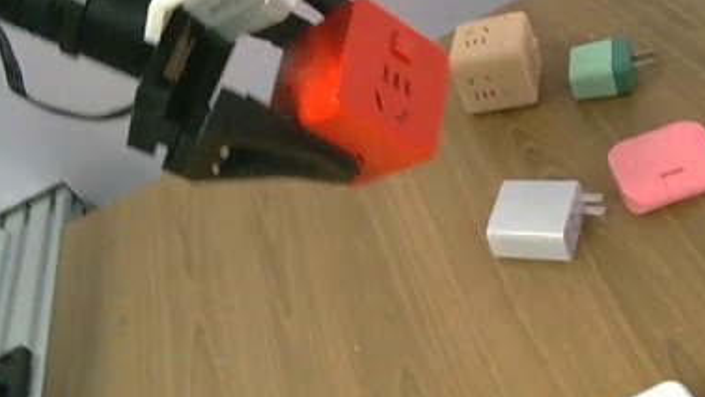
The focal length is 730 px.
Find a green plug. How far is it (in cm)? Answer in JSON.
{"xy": [605, 66], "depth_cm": 53.2}
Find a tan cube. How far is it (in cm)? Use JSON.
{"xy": [497, 51], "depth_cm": 54.2}
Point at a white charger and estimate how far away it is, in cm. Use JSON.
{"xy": [538, 215], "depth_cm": 45.7}
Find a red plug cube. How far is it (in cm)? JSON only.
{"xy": [364, 79], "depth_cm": 30.9}
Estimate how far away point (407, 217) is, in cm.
53.9
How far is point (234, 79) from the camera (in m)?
0.711
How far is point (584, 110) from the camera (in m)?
0.548
